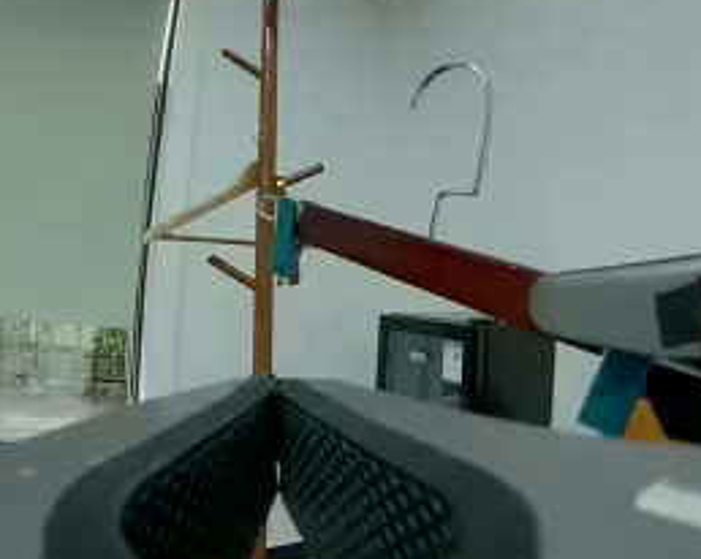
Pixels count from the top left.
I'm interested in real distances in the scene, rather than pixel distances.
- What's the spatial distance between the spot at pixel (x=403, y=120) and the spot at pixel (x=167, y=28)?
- That's roughly 1.16 metres.
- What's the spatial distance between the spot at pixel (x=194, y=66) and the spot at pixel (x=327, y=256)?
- That's roughly 0.91 metres.
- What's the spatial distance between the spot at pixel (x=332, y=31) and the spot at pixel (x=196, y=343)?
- That's roughly 1.46 metres.
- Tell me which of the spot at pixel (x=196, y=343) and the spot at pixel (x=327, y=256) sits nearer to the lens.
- The closer one is the spot at pixel (x=196, y=343).
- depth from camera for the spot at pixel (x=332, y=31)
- That's 1.64 metres.
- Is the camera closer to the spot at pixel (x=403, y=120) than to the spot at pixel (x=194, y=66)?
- No
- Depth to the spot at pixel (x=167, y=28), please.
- Depth: 1.41 metres.
